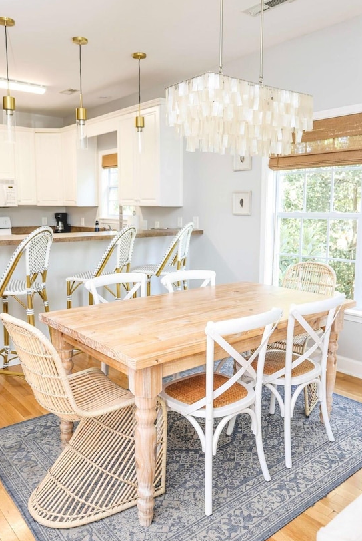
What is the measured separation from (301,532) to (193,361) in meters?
0.83

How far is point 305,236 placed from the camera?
381 cm

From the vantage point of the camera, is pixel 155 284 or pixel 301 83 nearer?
pixel 301 83

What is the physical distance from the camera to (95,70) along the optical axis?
14.0 feet

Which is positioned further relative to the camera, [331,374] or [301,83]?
[301,83]

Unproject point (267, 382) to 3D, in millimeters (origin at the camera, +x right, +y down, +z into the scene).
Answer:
(458, 592, 2272)

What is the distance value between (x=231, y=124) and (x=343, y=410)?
1992mm

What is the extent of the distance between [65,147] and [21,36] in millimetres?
2651

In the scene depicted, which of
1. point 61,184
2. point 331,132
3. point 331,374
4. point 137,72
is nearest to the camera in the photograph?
point 331,374

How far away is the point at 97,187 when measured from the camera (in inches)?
243

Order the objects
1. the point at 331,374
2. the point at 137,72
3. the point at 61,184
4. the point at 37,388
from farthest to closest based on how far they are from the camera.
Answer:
1. the point at 61,184
2. the point at 137,72
3. the point at 331,374
4. the point at 37,388

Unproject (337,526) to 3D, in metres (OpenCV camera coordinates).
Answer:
(0.32, 0.53, 0.89)

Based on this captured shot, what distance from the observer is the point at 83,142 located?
3550 mm

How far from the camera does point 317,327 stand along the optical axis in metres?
2.56

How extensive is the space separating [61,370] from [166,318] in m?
0.67

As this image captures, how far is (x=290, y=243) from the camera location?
3.94 metres

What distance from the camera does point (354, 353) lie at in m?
3.49

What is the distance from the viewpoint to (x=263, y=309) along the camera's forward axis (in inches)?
96.5

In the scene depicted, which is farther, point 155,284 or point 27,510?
point 155,284

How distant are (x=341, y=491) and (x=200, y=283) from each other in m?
3.13

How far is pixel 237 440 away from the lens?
8.18 feet

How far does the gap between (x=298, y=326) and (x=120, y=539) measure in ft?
4.43

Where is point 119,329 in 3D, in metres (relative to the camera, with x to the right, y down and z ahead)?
(-0.29, 0.28, 2.04)
